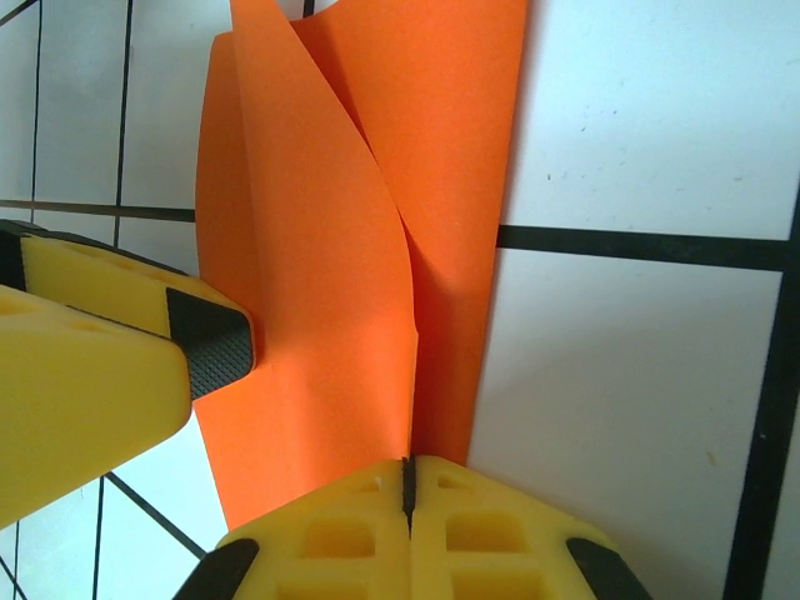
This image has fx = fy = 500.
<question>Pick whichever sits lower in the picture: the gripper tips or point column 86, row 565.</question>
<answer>point column 86, row 565</answer>
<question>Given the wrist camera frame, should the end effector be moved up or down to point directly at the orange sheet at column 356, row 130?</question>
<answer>up</answer>
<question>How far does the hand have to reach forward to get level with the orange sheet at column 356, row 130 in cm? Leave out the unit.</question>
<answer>3.6</answer>
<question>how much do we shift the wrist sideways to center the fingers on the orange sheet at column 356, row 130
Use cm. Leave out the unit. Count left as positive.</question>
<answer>1.1</answer>
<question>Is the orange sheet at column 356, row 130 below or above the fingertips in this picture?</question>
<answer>above</answer>
